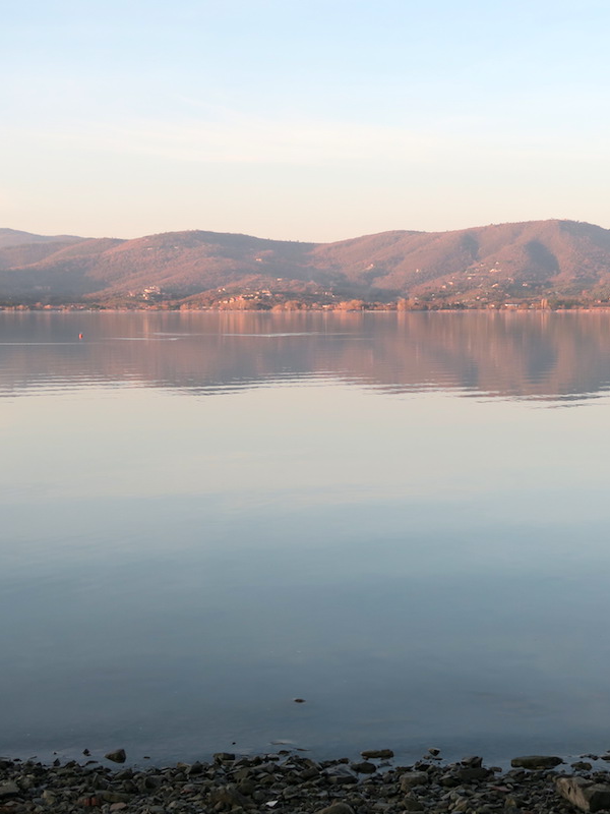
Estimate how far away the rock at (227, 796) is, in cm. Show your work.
Edges: (208, 801), (250, 798)
Real size: about 34.1 cm
Size in pixels = sqrt((250 - 208)^2 + (801 - 798)^2) = 42 px
Focal length: about 1030 px
Depth = focal length * real size / size in pixels = 1030 * 34.1 / 42 = 836.3 cm
